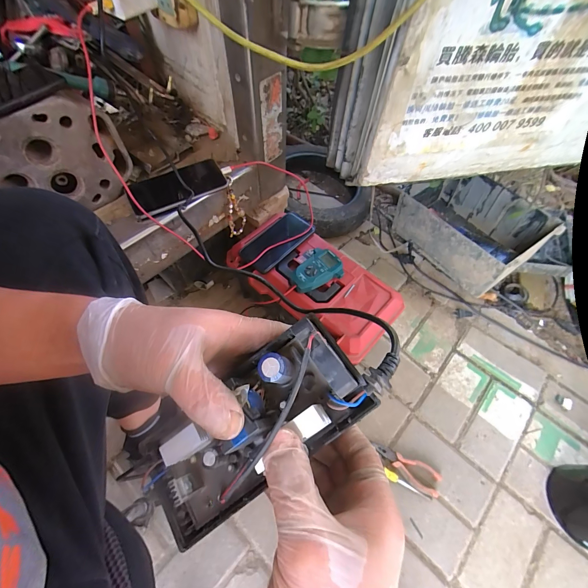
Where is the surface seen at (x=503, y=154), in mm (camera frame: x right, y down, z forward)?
(364, -243, 518)

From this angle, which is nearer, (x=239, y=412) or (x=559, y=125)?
(x=239, y=412)

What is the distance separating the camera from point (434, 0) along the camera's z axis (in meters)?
0.312

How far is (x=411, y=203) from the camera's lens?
0.796m

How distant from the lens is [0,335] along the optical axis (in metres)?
0.201

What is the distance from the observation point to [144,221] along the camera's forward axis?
494 millimetres

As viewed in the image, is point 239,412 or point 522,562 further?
point 522,562

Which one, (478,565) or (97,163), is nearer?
(97,163)

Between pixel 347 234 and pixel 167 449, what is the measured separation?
798 mm

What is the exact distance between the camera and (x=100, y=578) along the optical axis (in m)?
0.287

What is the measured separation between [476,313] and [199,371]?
0.823m

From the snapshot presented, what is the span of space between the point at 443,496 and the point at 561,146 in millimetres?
683

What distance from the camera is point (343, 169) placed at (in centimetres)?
53.3

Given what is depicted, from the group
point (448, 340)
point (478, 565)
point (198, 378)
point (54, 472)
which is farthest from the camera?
point (448, 340)

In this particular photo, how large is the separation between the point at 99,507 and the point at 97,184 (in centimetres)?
44.7

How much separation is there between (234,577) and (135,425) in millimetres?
310

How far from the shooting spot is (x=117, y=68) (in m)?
0.509

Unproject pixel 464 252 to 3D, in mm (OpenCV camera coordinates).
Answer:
(417, -101, 726)

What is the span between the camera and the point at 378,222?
98.7 centimetres

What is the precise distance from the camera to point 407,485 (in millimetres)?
580

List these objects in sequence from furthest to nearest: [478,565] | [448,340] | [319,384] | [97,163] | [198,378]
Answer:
1. [448,340]
2. [478,565]
3. [97,163]
4. [319,384]
5. [198,378]

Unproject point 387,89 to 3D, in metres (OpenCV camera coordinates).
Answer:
(0.124, -0.272, 0.396)

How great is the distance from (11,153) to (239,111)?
330 mm
